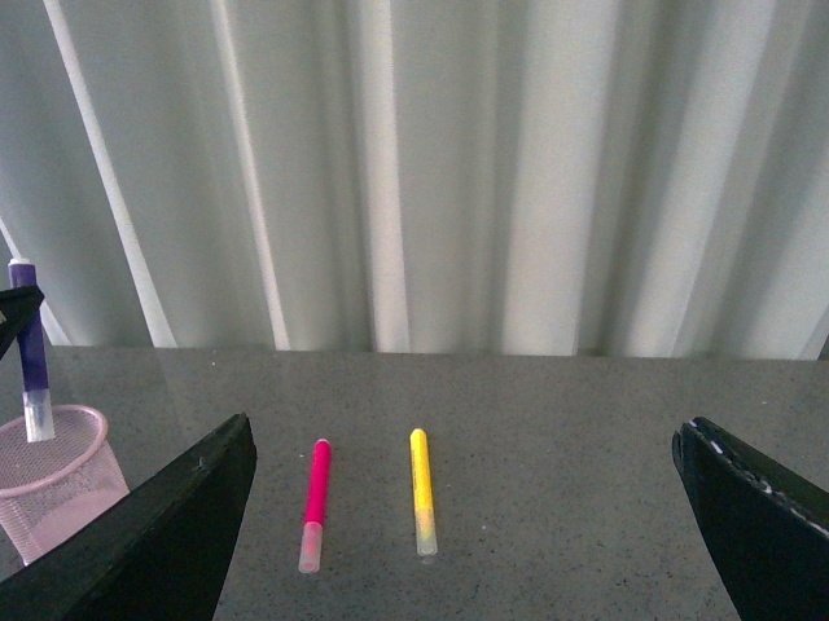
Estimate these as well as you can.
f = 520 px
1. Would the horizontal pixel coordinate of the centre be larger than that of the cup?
yes
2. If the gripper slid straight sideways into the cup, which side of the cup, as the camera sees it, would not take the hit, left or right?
left
